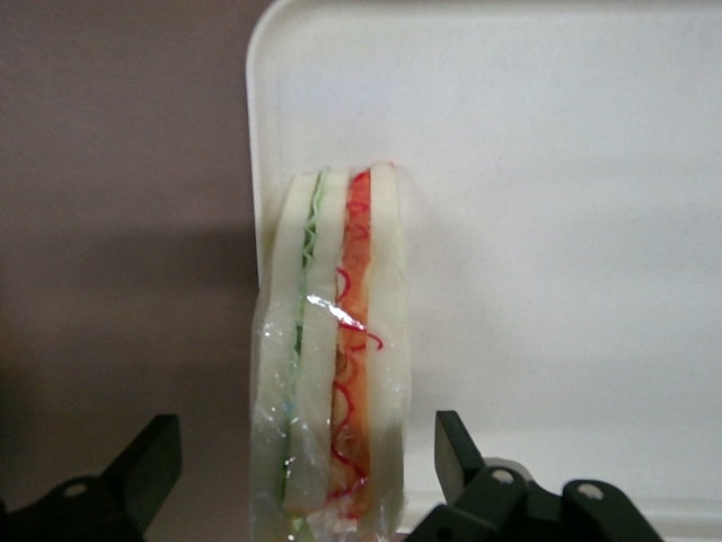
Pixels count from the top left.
[request] Is the spot at [284, 429] or is the spot at [122, 182] the farther one from the camera? Format: JSON
[reply] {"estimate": "spot at [122, 182]"}
[request] Give me the range from the camera to the spot at [685, 442]. Answer in cm. Format: JSON
[reply] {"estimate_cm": 23.0}
[request] Compute the depth of the spot at [445, 297] in camera coordinates. Answer in cm. Format: JSON
[reply] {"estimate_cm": 21.8}
[request] In this picture, how far from the camera is the spot at [18, 102]? Answer in cm. Format: JSON
[reply] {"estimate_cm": 20.8}
[request] How far does the spot at [177, 303] lie from the point of view of this shot? Answer in cm. Format: JSON
[reply] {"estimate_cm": 23.0}
